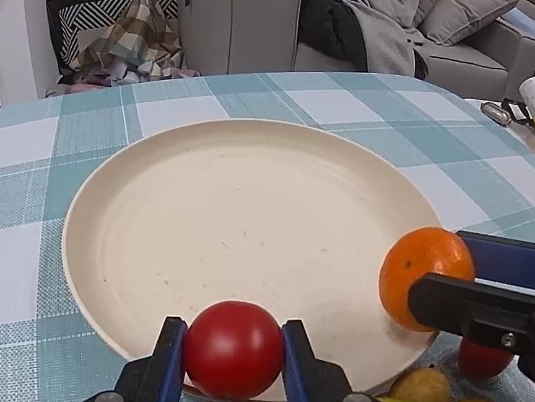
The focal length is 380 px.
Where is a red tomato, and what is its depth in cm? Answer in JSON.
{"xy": [233, 357], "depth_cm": 10.2}
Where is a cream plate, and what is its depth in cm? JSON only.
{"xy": [244, 190], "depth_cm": 23.6}
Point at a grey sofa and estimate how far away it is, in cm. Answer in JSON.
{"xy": [246, 18], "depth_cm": 79.9}
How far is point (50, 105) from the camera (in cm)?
33.4
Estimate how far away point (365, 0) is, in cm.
98.7
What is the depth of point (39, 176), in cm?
24.7
